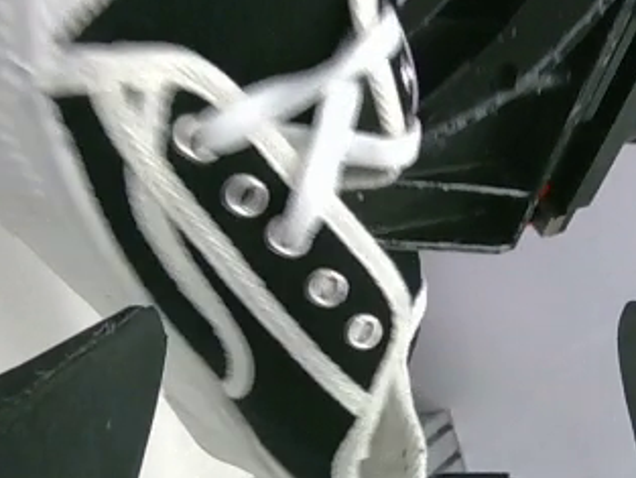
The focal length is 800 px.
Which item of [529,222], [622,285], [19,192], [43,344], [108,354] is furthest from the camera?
[622,285]

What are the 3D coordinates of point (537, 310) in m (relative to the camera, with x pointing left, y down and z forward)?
(-0.213, 0.069, 0.756)

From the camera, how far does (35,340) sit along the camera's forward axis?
1.311ft

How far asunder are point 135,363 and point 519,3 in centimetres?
16.7

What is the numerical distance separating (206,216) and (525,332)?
2.113 ft

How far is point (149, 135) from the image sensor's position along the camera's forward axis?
0.16 m

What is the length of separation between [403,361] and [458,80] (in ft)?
0.27

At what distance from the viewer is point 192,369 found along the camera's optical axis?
0.21 metres

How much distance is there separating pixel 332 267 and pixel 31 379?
3.35 inches

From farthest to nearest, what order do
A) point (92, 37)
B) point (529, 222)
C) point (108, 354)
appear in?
point (529, 222)
point (92, 37)
point (108, 354)

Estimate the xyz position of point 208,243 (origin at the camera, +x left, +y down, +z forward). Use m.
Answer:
(0.023, 0.001, 0.170)

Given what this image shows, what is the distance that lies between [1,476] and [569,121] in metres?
0.18

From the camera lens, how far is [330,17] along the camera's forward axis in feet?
0.56

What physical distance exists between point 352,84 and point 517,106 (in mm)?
69

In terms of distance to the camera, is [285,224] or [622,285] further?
[622,285]

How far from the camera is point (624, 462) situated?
729mm

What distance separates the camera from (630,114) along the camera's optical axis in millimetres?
232

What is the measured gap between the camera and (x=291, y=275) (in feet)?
0.59

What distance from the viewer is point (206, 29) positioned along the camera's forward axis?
0.516 feet

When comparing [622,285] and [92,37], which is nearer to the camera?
[92,37]

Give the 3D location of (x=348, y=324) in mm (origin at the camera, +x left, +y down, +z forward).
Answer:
(-7, 20, 187)

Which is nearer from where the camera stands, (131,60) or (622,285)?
(131,60)

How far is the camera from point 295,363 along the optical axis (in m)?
0.19
